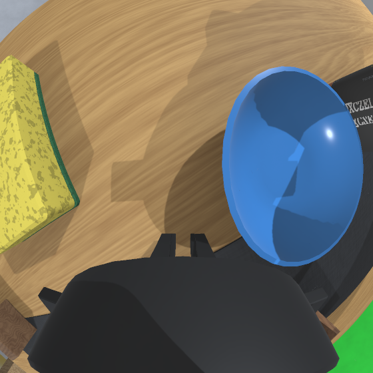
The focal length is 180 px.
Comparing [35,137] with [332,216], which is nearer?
[35,137]

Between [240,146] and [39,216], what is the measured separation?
0.353 ft

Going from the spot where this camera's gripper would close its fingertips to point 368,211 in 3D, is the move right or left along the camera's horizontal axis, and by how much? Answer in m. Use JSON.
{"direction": "right", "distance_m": 0.218}

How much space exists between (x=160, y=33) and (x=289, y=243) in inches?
6.57

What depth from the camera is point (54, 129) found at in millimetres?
91

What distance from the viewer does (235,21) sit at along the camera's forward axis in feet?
0.314

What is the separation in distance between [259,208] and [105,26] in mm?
175

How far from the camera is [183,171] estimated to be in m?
0.103

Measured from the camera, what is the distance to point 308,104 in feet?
0.296

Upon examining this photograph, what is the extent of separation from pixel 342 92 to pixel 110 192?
178mm

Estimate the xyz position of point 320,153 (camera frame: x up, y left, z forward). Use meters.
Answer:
(0.025, -0.100, 0.104)

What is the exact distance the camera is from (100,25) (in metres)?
0.085

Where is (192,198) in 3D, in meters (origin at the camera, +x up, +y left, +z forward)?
(-0.007, -0.003, 0.105)

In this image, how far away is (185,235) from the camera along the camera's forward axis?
0.107m

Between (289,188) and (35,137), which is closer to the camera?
(35,137)

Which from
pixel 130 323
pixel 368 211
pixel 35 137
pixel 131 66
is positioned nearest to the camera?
pixel 130 323

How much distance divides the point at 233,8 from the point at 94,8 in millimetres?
122

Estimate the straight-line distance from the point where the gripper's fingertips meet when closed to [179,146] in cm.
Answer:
5.4

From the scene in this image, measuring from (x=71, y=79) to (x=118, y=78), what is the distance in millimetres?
38

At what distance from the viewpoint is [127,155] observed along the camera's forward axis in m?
0.099

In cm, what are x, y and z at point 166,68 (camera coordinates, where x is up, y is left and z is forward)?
(7.6, 1.3, 9.6)

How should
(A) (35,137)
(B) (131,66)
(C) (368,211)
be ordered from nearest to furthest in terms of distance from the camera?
1. (A) (35,137)
2. (B) (131,66)
3. (C) (368,211)

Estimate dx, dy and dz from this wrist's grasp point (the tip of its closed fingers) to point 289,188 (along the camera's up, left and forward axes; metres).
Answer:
(0.030, -0.072, 0.006)

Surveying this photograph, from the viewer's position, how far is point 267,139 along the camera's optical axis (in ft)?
0.331

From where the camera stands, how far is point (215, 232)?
0.109 meters

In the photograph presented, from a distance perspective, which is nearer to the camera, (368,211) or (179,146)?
(179,146)
